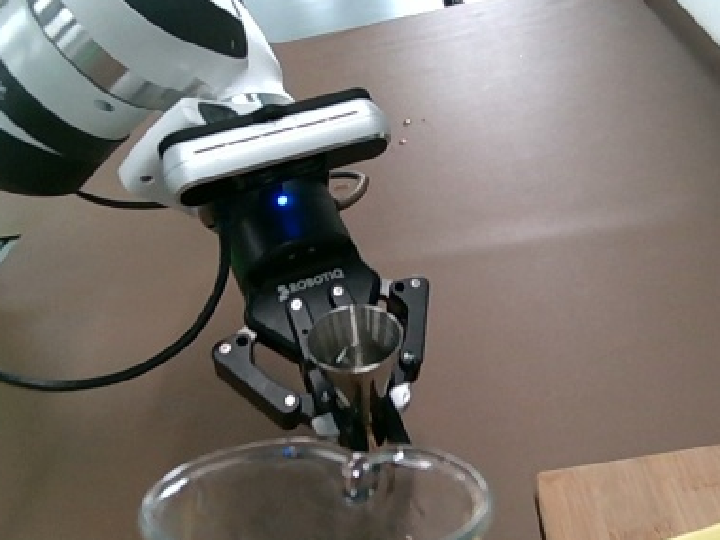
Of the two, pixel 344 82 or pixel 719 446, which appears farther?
pixel 344 82

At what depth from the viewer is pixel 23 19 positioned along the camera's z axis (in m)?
0.369

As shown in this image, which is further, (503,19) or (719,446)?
(503,19)

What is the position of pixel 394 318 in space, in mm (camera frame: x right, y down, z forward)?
(15, 21, 321)

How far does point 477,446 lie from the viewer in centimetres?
51.0

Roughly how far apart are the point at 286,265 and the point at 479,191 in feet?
1.538

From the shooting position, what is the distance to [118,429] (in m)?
0.614

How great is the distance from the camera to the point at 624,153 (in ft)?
2.572

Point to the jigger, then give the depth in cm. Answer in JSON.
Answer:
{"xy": [352, 344], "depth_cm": 32.5}

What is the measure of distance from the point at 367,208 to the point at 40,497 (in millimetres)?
430

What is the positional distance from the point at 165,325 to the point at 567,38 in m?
0.738

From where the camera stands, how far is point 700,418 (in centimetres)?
48.1

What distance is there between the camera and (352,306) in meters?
0.334

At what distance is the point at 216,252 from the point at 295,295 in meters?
0.477

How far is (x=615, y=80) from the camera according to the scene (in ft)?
3.076

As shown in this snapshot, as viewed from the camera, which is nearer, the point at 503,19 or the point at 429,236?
the point at 429,236

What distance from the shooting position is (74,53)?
0.363 m

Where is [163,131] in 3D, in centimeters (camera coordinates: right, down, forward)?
(-9.6, -6.8, 36.7)
